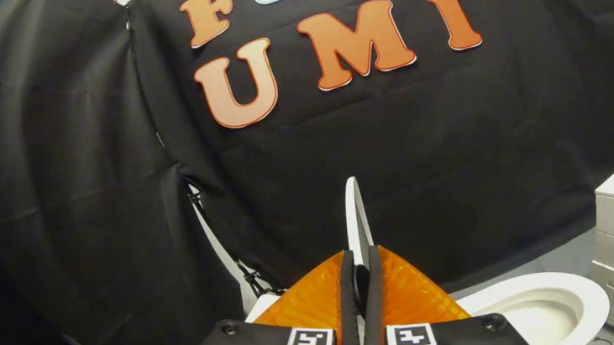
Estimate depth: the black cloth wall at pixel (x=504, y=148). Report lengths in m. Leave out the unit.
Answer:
0.933
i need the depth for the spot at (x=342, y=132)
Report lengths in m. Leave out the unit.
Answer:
0.991
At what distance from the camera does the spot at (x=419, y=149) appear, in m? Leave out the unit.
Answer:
0.974
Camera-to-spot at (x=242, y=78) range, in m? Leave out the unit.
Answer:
0.978
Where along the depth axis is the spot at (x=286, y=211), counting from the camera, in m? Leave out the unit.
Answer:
1.138
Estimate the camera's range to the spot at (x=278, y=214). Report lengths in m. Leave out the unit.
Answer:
1.154
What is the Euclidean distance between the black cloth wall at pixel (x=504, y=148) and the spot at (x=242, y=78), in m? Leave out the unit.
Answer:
1.120
